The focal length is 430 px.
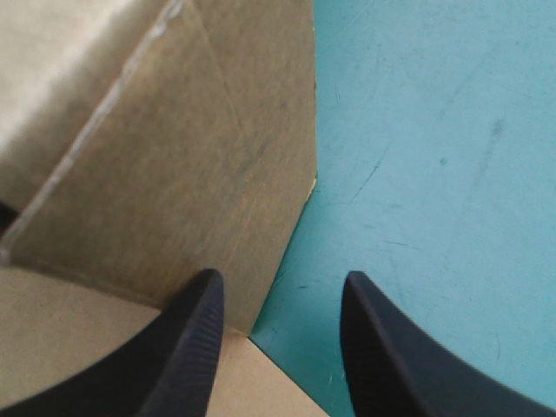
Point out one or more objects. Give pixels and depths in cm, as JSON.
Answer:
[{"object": "box", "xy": [175, 156], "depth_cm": 8.2}]

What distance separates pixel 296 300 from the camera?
0.23 m

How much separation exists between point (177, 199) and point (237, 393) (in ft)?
0.54

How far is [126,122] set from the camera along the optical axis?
0.07 m

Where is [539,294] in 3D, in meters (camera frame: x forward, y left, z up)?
(0.218, -0.132, -0.054)

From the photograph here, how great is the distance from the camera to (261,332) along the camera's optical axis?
0.23 m

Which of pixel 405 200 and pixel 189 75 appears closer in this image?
pixel 189 75

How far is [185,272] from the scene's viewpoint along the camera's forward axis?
10.9cm

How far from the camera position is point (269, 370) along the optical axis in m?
0.22

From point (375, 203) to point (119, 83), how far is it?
0.20 metres

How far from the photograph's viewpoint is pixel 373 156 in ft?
0.82

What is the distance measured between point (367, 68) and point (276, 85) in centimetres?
17.1

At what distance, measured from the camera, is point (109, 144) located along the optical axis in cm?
6.6

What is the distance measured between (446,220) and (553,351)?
0.08m

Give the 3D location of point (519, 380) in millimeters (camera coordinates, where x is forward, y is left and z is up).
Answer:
(208, -116, -93)

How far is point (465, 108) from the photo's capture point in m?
0.25

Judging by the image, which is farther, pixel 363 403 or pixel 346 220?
pixel 346 220
